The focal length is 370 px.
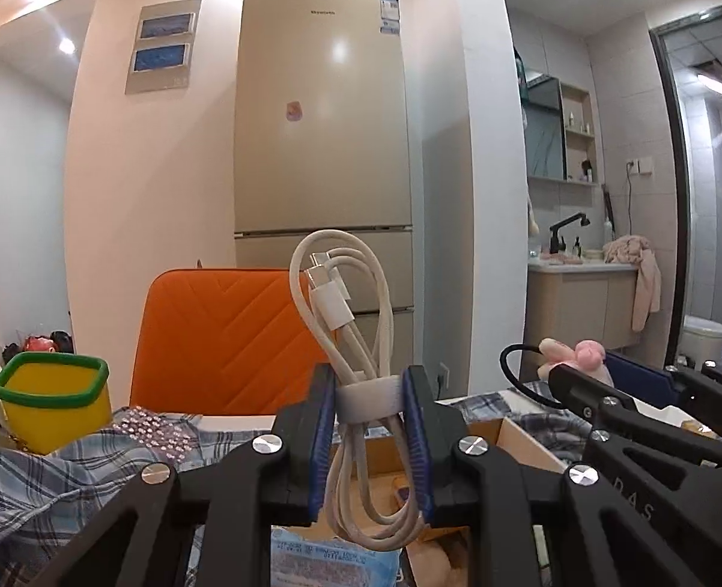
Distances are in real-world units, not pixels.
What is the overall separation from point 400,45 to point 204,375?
110.9cm

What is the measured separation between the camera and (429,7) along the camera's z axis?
129.9cm

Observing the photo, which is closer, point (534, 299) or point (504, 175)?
point (504, 175)

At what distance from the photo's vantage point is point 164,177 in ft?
4.465

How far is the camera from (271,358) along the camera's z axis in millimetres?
509

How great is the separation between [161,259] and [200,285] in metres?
1.061

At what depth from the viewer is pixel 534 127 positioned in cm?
167.9

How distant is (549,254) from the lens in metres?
1.677

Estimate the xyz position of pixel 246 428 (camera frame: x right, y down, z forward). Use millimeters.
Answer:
(-137, 162, 407)

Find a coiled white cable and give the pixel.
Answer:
(343, 312)

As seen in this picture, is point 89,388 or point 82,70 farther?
point 82,70

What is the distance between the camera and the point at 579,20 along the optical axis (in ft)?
4.942

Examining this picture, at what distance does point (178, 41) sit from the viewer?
1257 mm

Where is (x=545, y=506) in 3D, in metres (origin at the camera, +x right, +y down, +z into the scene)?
(0.040, 0.047, 0.063)

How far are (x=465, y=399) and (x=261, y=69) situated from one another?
1.025 m

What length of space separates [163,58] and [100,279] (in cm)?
105.0

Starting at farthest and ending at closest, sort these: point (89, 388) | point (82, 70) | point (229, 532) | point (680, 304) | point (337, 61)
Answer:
point (680, 304) > point (82, 70) > point (337, 61) > point (89, 388) > point (229, 532)

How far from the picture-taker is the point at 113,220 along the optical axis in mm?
1336
